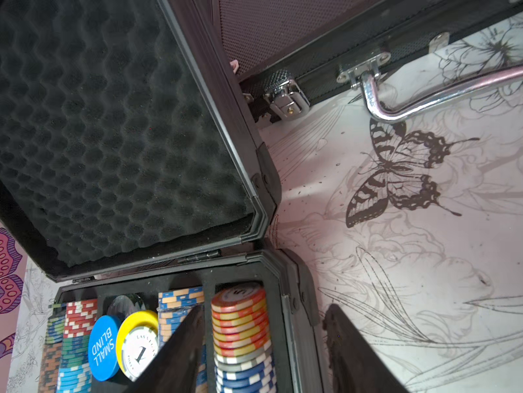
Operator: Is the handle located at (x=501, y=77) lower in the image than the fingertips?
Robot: No
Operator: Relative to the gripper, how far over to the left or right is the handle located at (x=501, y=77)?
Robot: Right 138 mm
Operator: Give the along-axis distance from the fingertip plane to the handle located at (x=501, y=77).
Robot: 81 mm
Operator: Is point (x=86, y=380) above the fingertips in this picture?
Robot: No
